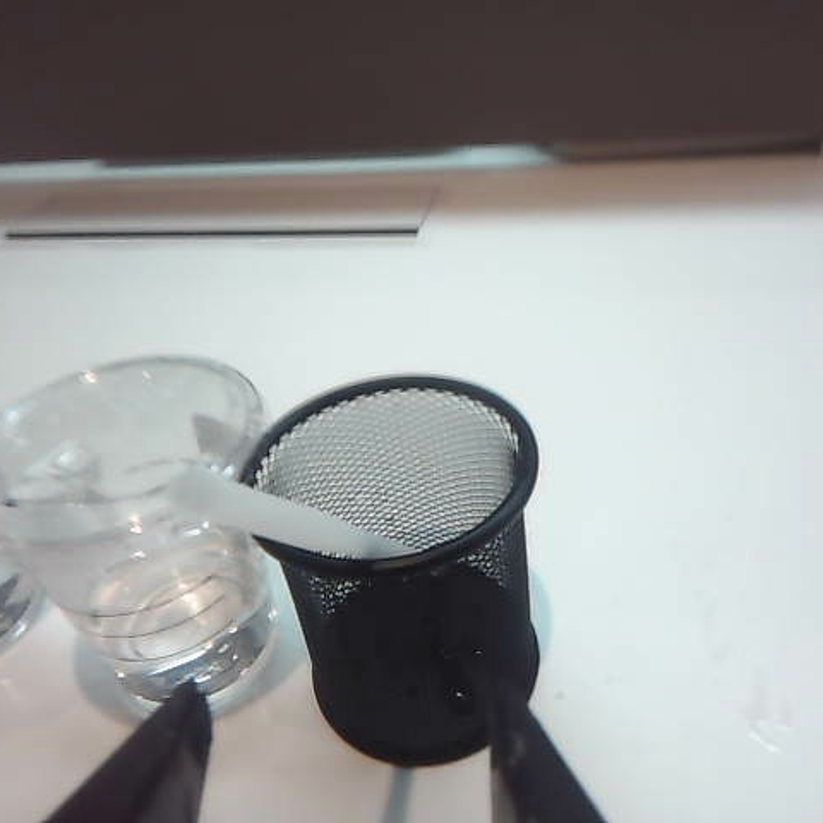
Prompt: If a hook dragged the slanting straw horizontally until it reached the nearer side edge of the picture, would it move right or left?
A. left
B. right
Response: A

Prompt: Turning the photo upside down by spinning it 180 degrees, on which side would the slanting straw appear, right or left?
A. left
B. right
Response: B

